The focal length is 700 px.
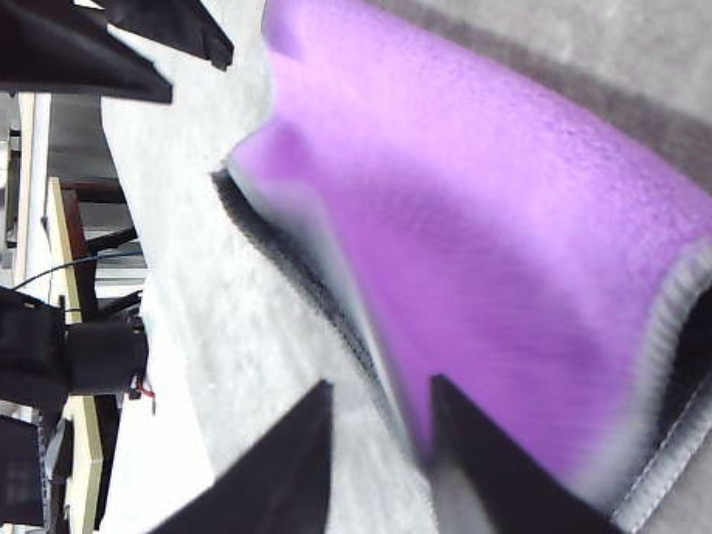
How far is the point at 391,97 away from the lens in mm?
220

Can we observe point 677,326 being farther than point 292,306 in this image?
No

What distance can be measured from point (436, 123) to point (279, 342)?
17.6 centimetres

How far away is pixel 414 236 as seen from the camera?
216 millimetres

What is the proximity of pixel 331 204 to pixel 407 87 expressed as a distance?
6.2 cm

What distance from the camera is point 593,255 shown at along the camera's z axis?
0.142m

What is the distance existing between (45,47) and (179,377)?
0.319 metres

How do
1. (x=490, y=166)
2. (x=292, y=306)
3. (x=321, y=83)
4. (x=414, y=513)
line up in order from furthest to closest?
(x=292, y=306) → (x=321, y=83) → (x=414, y=513) → (x=490, y=166)

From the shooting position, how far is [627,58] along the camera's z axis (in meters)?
0.155

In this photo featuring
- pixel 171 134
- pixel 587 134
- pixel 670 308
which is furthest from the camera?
pixel 171 134

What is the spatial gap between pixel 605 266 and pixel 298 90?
0.179 m

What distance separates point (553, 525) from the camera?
0.257 feet

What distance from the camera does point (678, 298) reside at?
0.407ft

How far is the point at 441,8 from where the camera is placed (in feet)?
0.726

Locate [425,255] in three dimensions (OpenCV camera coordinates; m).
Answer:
(0.021, -0.004, 0.210)

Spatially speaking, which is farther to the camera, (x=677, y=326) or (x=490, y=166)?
(x=490, y=166)

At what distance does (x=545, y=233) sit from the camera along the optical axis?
156 mm

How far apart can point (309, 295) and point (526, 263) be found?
134mm

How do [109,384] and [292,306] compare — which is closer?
[292,306]

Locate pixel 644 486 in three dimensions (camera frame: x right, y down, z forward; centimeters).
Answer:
(6.0, 4.6, 14.7)

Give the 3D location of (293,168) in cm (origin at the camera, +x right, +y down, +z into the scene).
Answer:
(-2.5, -4.0, 28.7)

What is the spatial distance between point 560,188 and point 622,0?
0.155 feet

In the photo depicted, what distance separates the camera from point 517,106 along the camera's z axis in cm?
16.7
